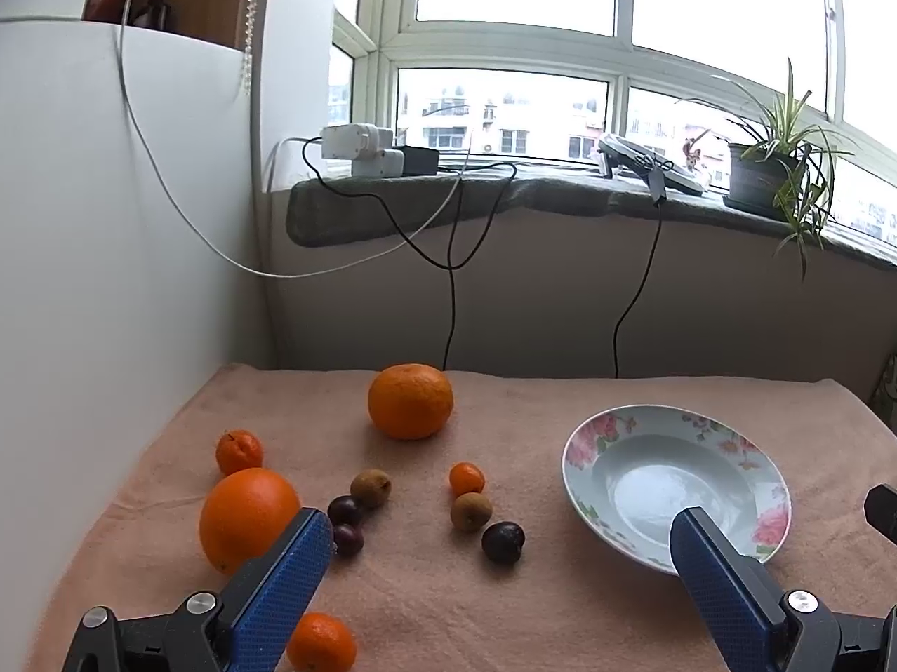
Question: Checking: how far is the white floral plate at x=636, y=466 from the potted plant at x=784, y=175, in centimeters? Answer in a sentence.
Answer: As the crow flies, the white floral plate at x=636, y=466 to the potted plant at x=784, y=175 is 49.9 cm.

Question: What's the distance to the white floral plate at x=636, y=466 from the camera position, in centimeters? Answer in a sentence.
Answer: The camera is separated from the white floral plate at x=636, y=466 by 32.8 cm.

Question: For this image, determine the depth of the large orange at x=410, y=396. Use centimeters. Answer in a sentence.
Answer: The camera is separated from the large orange at x=410, y=396 by 33.3 cm.

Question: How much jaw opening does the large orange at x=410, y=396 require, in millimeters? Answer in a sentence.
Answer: Side to side, the width of the large orange at x=410, y=396 is about 70 mm.

